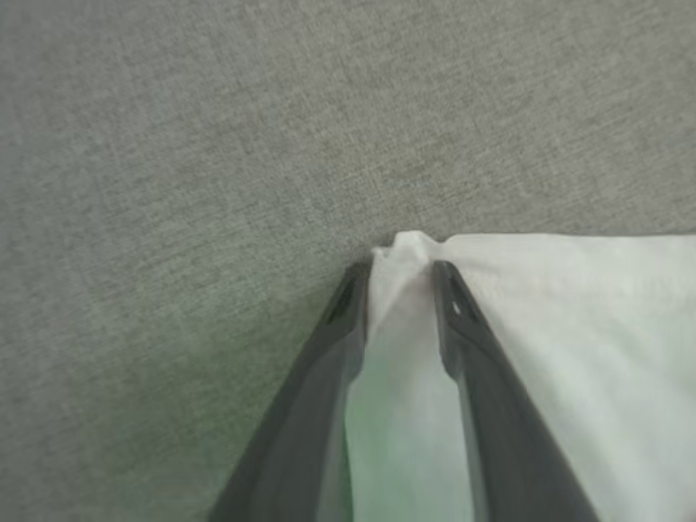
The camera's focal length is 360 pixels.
Let me check the distance from the spot at pixel 685,218 to the spot at pixel 646,246. Answer in cm. Digits only.
Answer: 1.5
Depth to the spot at pixel 594,377, please. Answer in cm. Digits only.
Answer: 9.0
What is the direct line distance between the spot at pixel 296,170 and the spot at pixel 79,208, in cm? Digits only.
Answer: 5.3
The spot at pixel 646,246 is how far from the camera, in cm? Digits only.
Answer: 8.7
